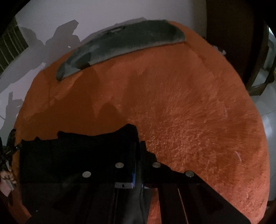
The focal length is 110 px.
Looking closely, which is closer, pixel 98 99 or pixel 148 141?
pixel 148 141

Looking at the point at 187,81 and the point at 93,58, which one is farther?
the point at 93,58

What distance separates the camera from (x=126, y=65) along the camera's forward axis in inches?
9.71

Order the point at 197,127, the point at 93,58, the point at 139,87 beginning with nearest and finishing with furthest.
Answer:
1. the point at 197,127
2. the point at 139,87
3. the point at 93,58

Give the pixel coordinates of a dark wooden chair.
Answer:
(255,57)

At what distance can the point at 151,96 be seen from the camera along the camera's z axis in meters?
0.186

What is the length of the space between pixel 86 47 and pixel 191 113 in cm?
42.8

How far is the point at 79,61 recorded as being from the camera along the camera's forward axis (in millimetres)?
312

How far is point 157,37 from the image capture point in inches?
10.22

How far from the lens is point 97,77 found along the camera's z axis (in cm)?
25.5

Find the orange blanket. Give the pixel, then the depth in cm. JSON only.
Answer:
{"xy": [190, 107], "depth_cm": 15.9}

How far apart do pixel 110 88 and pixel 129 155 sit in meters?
0.164

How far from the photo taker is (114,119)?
0.180m

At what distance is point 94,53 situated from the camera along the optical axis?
0.302 metres

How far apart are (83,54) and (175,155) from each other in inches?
16.78

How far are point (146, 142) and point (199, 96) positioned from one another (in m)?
0.122

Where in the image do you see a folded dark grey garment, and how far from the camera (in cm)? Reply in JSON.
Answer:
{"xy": [123, 41], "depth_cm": 28.4}

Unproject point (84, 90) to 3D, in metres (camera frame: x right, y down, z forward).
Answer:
(-0.136, -0.066, 0.242)

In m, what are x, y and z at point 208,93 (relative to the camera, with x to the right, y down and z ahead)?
(0.132, -0.043, 0.162)

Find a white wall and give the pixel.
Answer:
(103, 13)

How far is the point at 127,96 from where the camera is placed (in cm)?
19.7
